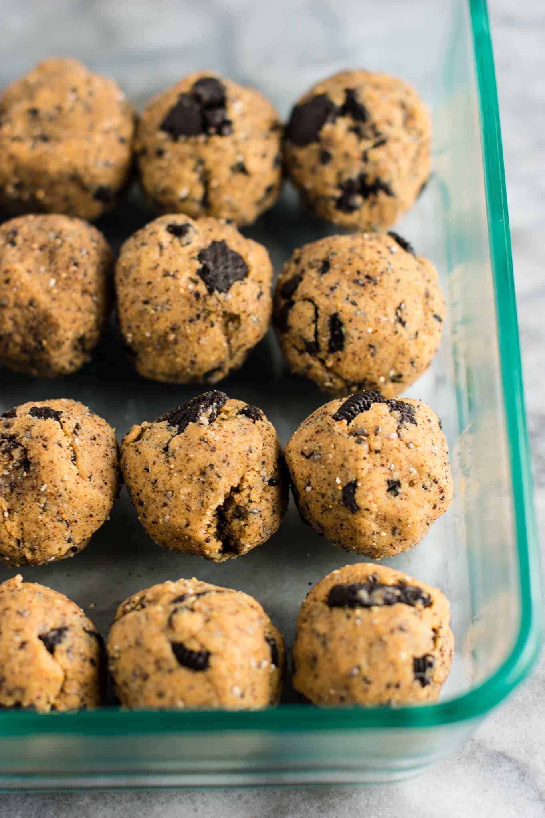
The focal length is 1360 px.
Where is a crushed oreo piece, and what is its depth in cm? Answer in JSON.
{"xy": [376, 596], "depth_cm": 30.7}
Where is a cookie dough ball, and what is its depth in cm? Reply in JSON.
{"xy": [195, 648], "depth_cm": 29.8}
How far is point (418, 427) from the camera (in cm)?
32.9
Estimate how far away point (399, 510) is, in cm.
32.4
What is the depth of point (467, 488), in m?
0.349
